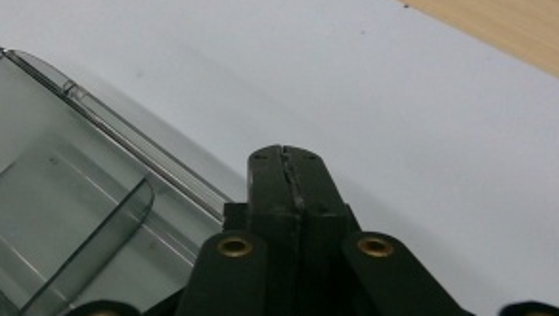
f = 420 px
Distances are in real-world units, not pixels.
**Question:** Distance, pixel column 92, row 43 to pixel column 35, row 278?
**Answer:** 0.110 metres

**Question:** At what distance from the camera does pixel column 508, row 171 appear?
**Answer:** 0.178 metres

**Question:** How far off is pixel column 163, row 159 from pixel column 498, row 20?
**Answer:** 0.201 metres

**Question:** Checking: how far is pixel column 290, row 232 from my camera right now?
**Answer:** 0.080 metres

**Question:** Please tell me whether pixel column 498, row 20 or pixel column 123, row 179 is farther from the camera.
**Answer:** pixel column 498, row 20

